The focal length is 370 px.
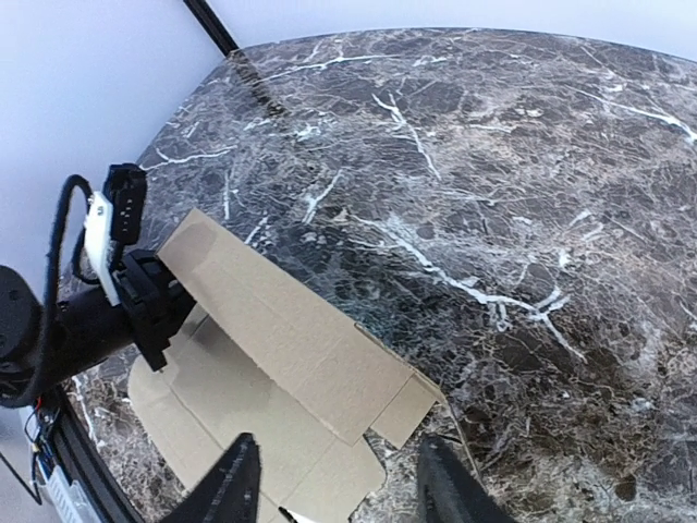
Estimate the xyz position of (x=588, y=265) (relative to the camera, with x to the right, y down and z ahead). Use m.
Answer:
(0.184, 0.002, 0.233)

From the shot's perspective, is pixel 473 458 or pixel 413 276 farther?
pixel 413 276

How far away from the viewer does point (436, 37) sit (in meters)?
0.441

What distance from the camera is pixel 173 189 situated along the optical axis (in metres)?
0.510

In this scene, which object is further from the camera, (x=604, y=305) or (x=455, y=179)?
(x=455, y=179)

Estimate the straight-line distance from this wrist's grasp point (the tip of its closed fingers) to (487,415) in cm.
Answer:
16.5

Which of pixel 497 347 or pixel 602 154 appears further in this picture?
pixel 602 154

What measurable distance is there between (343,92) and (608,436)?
46.1 centimetres

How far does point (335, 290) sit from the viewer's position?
1.024 feet

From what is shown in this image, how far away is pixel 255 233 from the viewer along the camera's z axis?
1.266 ft

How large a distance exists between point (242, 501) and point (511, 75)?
441 millimetres

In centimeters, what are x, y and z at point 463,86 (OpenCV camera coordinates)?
(14.0, -19.7, 37.1)

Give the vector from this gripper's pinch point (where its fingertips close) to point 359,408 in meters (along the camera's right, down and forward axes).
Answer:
(0.010, 0.015, 0.071)

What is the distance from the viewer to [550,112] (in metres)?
0.308

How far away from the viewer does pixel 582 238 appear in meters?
0.244

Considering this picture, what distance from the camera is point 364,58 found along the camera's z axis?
1.570ft

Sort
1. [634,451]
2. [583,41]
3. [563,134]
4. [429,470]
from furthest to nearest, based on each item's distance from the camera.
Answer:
[583,41], [563,134], [634,451], [429,470]

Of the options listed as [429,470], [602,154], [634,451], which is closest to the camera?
[429,470]

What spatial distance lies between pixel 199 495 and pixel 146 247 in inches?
18.63

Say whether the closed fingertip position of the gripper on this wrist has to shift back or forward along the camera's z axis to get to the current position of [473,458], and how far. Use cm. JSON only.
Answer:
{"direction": "forward", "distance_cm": 11.4}

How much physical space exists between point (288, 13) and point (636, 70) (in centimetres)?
58.6

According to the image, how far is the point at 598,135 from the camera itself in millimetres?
275

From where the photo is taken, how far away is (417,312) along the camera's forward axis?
27.4cm

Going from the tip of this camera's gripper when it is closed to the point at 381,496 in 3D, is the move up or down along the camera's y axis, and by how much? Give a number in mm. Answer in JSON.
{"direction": "down", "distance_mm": 105}

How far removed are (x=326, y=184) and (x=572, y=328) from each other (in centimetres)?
26.6

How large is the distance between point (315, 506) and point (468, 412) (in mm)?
128

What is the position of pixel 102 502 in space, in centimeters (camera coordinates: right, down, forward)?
(-26.0, 26.4, 29.5)
